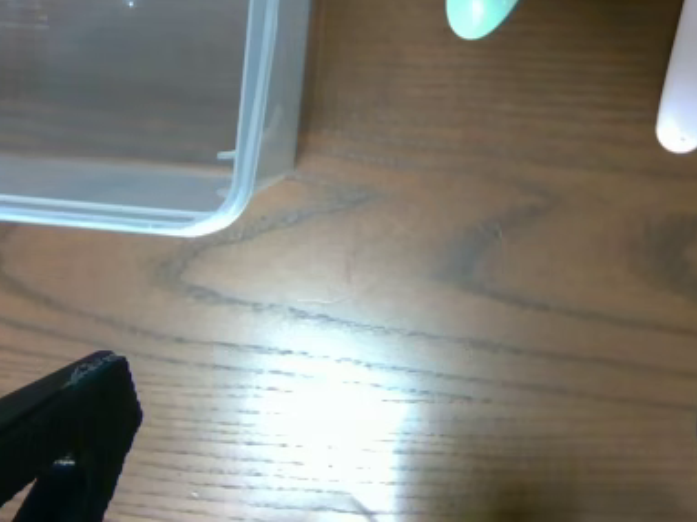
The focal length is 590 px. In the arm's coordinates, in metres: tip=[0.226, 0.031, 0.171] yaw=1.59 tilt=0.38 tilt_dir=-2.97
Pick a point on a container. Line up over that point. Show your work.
Container: at (269, 83)
Where the gripper would land: (434, 244)
Offset right in the image ≈ -0.078 m
Offset up in the image ≈ 0.076 m
Image right, in the arm's axes = (cos(yaw), sin(yaw)) = (cos(1.59), sin(1.59)) = (-0.019, 1.000)
Image up, in the arm's axes = (-sin(yaw), cos(yaw)) = (-1.000, -0.019)
Move = offset right × image right + offset up × image up = -0.078 × (-0.019, 1.000) + 0.076 × (-1.000, -0.019) = (-0.075, -0.079) m
Goal = tip + move = (0.226, 0.031) + (-0.075, -0.079) = (0.151, -0.048) m
Length of the move = √((-0.075)² + (-0.079)²) = 0.109 m
Lined up before the move (within 0.02 m)? 0.109 ≥ 0.02, so no
